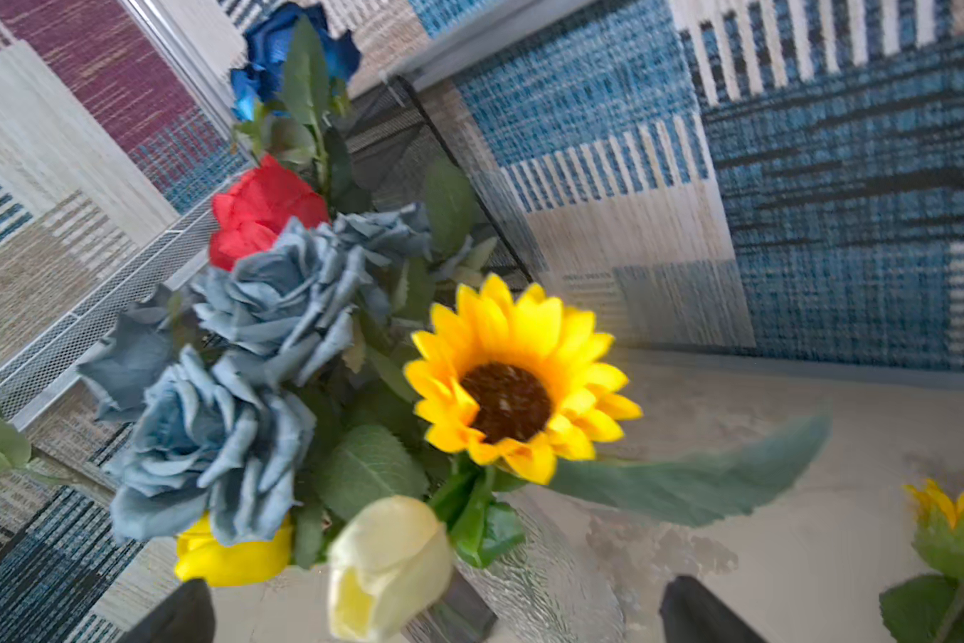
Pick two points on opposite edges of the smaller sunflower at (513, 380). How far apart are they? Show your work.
Actual size ≈ 6.9 cm
Edge pixels: (423, 418), (612, 339)
Apparent size = √((612 - 423)² + (418 - 339)²) = 205 px
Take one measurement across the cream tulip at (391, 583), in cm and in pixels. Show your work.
Actual size ≈ 3.1 cm
Edge pixels: (345, 527), (417, 614)
Apparent size = √((417 - 345)² + (614 - 527)²) = 113 px
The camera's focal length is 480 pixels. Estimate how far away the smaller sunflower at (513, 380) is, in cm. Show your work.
Distance = focal length × actual size / apparent size = 480 × 6.9 / 205 = 16.2 cm
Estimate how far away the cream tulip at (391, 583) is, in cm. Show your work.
Distance = focal length × actual size / apparent size = 480 × 3.1 / 113 = 13.2 cm
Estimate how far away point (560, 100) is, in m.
0.450
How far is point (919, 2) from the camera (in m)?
0.285
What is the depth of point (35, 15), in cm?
61.3
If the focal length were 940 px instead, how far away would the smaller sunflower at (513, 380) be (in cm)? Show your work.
Distance = focal length × actual size / apparent size = 940 × 6.9 / 205 = 31.6 cm
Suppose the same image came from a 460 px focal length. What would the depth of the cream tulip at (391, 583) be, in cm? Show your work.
Distance = focal length × actual size / apparent size = 460 × 3.1 / 113 = 12.6 cm
